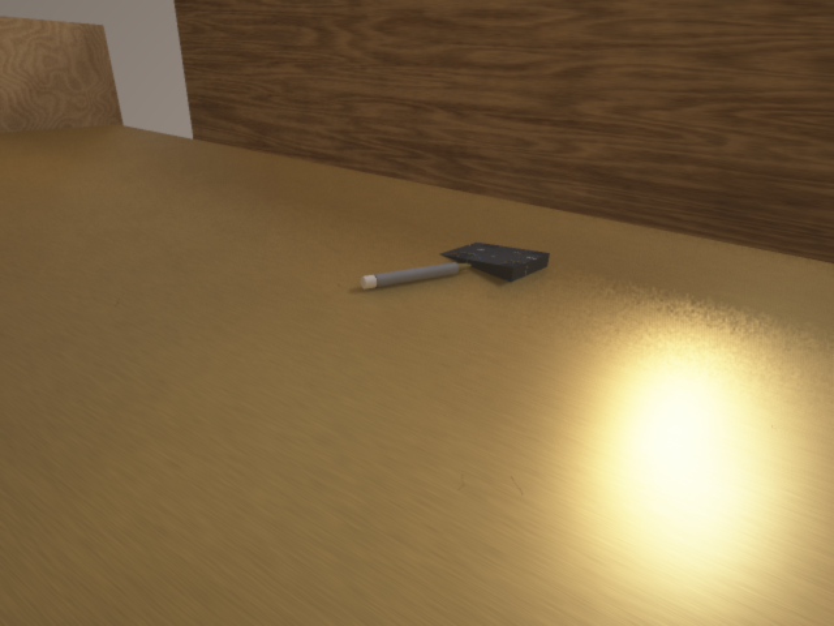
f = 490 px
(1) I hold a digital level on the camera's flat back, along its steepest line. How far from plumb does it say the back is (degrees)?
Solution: 27°
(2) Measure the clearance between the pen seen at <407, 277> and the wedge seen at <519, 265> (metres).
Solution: 0.004 m
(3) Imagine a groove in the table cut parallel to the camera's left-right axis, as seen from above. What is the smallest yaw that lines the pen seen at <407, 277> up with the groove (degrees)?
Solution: 29°
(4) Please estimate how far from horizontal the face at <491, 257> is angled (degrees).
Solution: 10°
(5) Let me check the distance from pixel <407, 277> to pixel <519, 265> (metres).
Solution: 0.098 m
